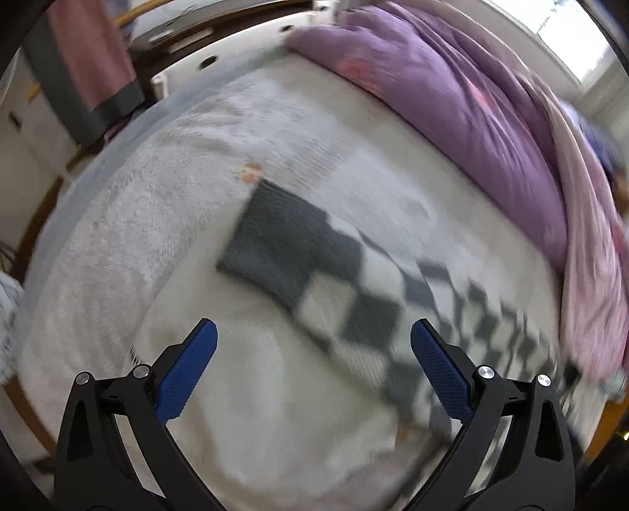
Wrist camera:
Which is nearer in depth, the spot at (292, 407) or the spot at (430, 251)? Answer: The spot at (292, 407) is closest.
The spot at (367, 129) or the spot at (396, 289), which one's closer? Answer: The spot at (396, 289).
What's the distance to the spot at (336, 324) from the camera position in inches? Answer: That's 7.0 inches.
